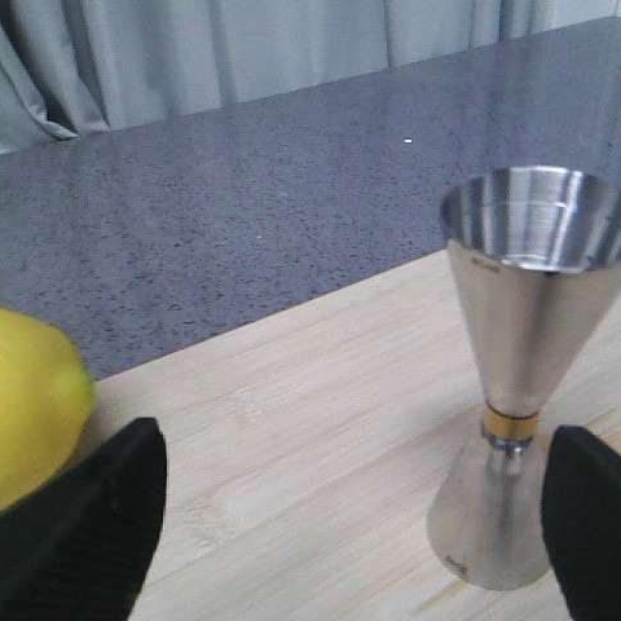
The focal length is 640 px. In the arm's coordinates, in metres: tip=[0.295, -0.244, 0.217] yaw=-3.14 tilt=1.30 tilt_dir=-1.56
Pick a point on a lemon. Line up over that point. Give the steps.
Lemon: at (18, 384)
Spot straight below the gripper: below the image
Offset right in the image ≈ -0.098 m
Offset up in the image ≈ 0.059 m
Image right, in the arm's axes = (cos(yaw), sin(yaw)) = (cos(-3.14), sin(-3.14)) = (-1.000, -0.002)
Image up, in the arm's axes = (-sin(yaw), cos(yaw)) = (0.002, -1.000)
Move = offset right * image right + offset up * image up = -0.098 * (-1.000, -0.002) + 0.059 * (0.002, -1.000) = (0.098, -0.059) m
Target = tip + move = (0.295, -0.244) + (0.098, -0.059) = (0.393, -0.303) m
Length of the move = sqrt(0.098^2 + (-0.059)^2) = 0.114 m
Lined up before the move (within 0.02 m)? 0.114 >= 0.02, so no
